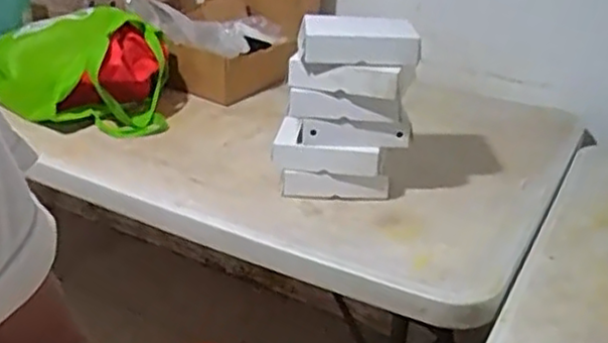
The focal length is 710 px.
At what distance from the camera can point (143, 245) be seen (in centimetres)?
231.2

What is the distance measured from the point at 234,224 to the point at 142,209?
16.2 cm

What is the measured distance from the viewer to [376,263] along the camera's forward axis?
972 mm

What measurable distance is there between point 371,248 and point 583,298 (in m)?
0.29

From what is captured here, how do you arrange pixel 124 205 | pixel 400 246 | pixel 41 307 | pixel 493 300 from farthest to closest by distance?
1. pixel 124 205
2. pixel 400 246
3. pixel 493 300
4. pixel 41 307

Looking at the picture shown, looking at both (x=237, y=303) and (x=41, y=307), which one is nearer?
(x=41, y=307)

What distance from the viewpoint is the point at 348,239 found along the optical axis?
1.04 m

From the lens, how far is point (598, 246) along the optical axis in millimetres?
1045

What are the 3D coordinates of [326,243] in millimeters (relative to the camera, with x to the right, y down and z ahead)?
(32, 103, 1007)

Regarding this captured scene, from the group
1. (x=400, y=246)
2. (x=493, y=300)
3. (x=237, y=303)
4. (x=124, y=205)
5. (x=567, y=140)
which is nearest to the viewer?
(x=493, y=300)

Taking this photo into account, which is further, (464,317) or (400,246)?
(400,246)

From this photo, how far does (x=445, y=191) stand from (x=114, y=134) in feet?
1.96

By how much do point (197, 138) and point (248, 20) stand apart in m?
0.49

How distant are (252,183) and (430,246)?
0.31 m

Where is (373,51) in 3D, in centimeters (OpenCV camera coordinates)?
(10.1, -17.1, 102.5)

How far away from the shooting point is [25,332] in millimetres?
371

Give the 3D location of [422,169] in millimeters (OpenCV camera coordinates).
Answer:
(207, -2, 1235)

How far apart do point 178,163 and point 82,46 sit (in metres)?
0.36

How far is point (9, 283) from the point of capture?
1.031ft

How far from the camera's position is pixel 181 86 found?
4.828 ft

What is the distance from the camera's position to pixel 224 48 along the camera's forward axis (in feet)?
5.06

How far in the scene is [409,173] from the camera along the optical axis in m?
1.24

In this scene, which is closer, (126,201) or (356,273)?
(356,273)
